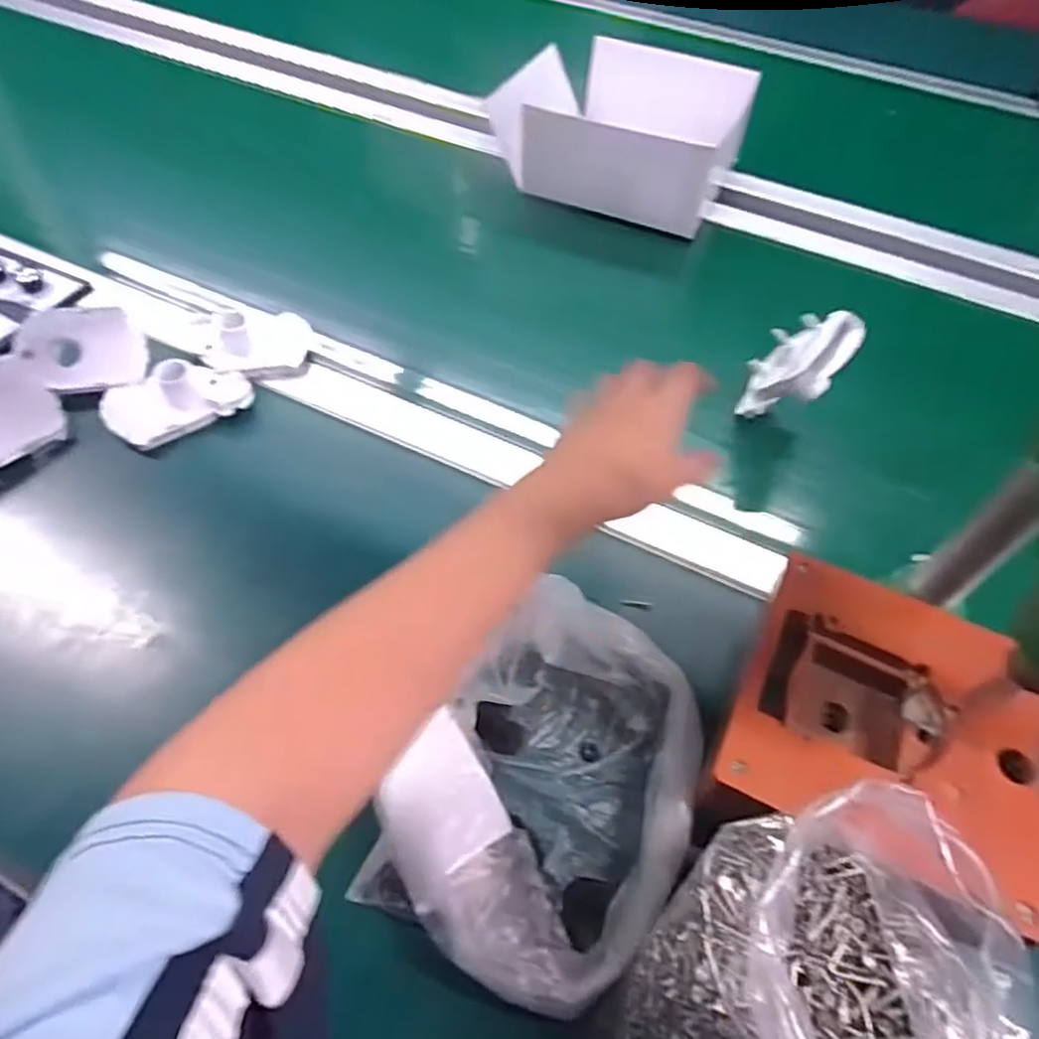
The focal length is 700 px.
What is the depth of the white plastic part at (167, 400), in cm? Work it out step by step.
Edges: (109, 432), (242, 374)
Actual span ≈ 11.4 cm
Span in pixels = √((242 - 109)² + (432 - 374)²) = 145 px
Distance from the camera = focal length × actual span / span in pixels = 700 × 11.4 / 145 = 55.0 cm
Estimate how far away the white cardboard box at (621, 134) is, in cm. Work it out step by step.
Edges: (487, 97), (733, 165)
Actual span ≈ 27.8 cm
Span in pixels = √((733 - 487)² + (165 - 97)²) = 255 px
Distance from the camera = focal length × actual span / span in pixels = 700 × 27.8 / 255 = 76.3 cm
